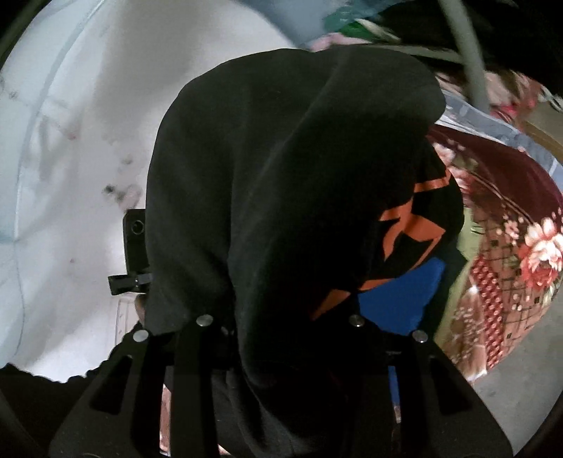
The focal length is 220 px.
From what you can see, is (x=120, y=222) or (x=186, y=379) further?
(x=120, y=222)

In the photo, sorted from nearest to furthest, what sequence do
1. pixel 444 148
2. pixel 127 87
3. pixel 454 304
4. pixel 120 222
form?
1. pixel 454 304
2. pixel 444 148
3. pixel 127 87
4. pixel 120 222

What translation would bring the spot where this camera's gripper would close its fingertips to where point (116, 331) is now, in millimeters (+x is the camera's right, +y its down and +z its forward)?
(-1316, 793, 1065)

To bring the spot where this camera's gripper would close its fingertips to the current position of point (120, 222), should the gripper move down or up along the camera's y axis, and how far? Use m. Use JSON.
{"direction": "up", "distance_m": 0.072}

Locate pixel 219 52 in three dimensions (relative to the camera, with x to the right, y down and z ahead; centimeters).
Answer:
(-28.7, -81.2, 72.5)

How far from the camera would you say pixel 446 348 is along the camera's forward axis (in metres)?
0.260

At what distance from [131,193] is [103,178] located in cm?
20.3

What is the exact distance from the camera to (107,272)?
4.281ft

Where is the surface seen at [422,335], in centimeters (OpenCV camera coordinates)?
(5.6, 4.3, 6.4)

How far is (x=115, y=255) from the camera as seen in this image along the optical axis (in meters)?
1.236

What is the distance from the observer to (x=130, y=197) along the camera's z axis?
1.016 m

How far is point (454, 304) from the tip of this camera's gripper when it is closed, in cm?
35.8

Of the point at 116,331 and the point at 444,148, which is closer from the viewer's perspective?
the point at 444,148

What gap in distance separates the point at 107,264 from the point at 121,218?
518 millimetres

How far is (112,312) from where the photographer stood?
4.208 feet

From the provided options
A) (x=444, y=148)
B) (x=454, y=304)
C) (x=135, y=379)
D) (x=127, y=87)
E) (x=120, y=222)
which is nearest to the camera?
(x=135, y=379)

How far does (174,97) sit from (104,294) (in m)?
1.666

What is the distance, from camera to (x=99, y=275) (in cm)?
129.5

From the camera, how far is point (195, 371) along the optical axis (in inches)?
2.12

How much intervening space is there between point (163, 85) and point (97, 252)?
1.252 m

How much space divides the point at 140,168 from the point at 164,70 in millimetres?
534

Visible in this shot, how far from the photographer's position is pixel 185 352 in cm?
6.2

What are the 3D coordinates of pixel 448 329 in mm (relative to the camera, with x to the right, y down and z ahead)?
(305, 186, 270)

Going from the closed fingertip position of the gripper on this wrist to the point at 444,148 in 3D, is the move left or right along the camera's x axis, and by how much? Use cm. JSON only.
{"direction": "right", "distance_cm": 37.9}

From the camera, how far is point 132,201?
1.034 m

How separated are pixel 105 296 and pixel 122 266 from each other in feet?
1.370

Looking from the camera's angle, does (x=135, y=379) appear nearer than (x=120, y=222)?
Yes
